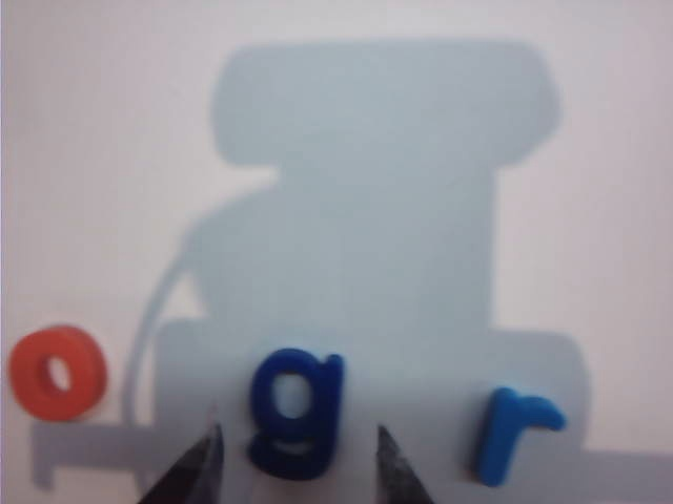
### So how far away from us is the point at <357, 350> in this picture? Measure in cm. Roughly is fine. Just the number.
12

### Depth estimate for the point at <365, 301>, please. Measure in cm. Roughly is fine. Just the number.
12

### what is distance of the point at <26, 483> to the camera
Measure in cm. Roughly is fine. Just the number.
13

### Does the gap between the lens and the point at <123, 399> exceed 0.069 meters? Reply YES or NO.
YES

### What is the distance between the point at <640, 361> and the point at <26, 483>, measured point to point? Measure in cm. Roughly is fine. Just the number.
17

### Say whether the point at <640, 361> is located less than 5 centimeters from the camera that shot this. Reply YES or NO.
NO

